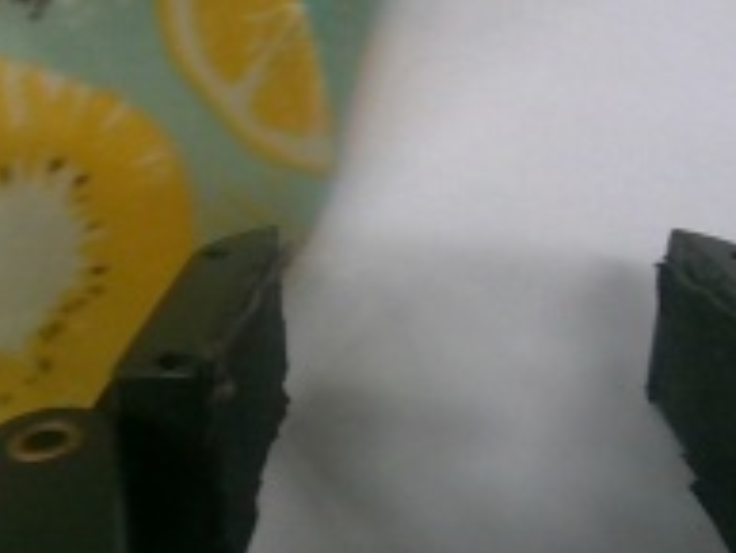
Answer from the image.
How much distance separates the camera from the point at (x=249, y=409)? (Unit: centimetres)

7.9 cm

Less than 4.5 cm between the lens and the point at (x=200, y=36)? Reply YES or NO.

NO

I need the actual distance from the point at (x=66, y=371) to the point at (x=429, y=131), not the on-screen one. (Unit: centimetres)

6.9 cm

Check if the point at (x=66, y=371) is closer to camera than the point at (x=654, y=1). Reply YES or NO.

YES

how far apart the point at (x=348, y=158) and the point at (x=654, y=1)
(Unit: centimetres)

6.4 cm

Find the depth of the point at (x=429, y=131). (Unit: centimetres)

13.5 cm

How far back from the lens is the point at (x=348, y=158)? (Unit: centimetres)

13.2 cm

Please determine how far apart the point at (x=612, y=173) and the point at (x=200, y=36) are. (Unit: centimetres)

6.7 cm

